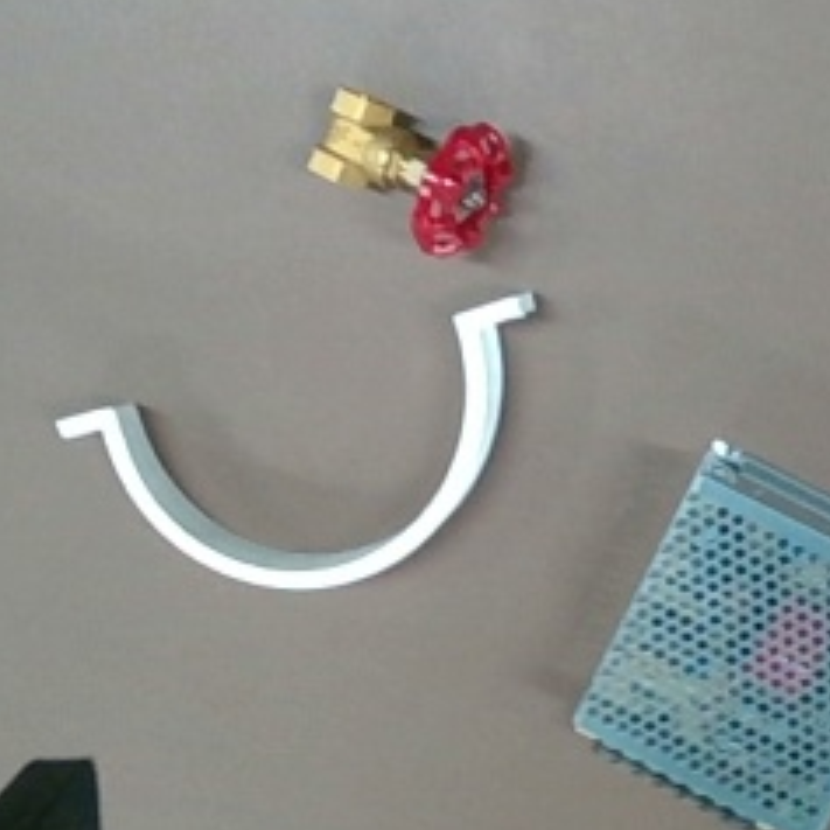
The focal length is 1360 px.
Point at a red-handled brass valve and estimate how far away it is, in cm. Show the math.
Position in the image: (376, 152)
Edges: (327, 135), (499, 205)
Size in pixels = √((499 − 327)² + (205 − 135)²) = 186 px
Real size ≈ 7.1 cm
Distance = focal length × real size ÷ size in pixels = 1360 × 7.1 ÷ 186 = 51.9 cm
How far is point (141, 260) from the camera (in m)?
0.56
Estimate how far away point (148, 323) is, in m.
0.56
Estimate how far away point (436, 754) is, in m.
0.56
